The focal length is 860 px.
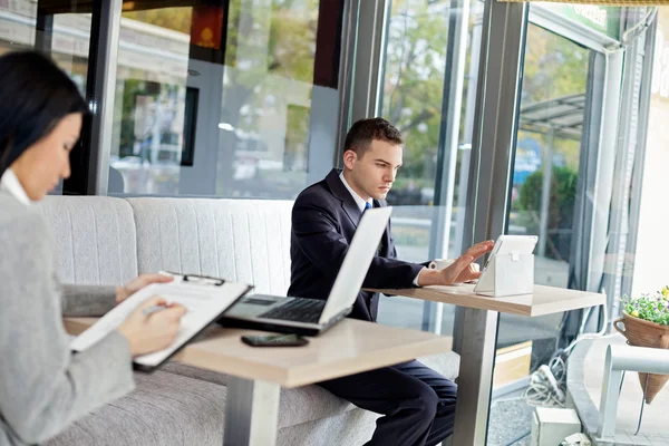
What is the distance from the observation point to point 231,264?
338 centimetres

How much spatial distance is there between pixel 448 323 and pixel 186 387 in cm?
203

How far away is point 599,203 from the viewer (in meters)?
4.01

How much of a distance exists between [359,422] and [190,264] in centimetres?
84

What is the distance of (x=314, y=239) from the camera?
8.61 ft

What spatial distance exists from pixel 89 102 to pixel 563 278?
2.30 metres

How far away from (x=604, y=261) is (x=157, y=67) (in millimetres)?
2192

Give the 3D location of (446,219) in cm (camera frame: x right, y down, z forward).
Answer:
(56, -2, 432)

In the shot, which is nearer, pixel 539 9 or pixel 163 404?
pixel 163 404

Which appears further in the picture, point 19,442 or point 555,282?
point 555,282

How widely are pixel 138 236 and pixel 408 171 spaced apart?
1.80m

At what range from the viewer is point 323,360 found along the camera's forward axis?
4.88ft

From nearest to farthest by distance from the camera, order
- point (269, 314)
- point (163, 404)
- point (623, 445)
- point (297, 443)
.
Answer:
point (269, 314)
point (163, 404)
point (297, 443)
point (623, 445)

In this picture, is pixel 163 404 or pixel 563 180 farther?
pixel 563 180

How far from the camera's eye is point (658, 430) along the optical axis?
11.0ft

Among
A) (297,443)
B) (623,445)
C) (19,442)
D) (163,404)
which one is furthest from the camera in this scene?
(623,445)

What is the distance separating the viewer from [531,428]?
13.4 ft

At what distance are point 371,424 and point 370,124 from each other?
43.3 inches

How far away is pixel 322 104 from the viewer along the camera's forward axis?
14.5 feet

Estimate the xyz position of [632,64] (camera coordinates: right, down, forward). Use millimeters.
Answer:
(1350, -719, 3887)

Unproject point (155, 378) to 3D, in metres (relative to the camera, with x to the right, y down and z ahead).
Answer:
(-0.55, 0.48, 2.65)

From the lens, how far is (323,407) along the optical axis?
9.04 ft

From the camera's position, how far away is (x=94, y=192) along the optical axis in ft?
10.9
